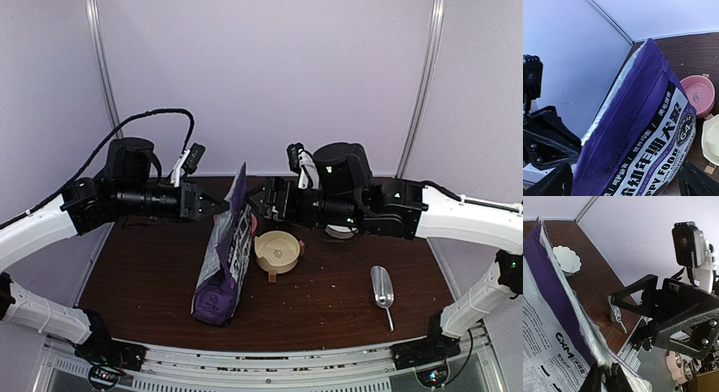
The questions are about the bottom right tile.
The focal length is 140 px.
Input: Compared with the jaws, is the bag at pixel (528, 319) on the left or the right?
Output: Left.
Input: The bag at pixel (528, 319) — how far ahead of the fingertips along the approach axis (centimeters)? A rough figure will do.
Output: 6 centimeters.
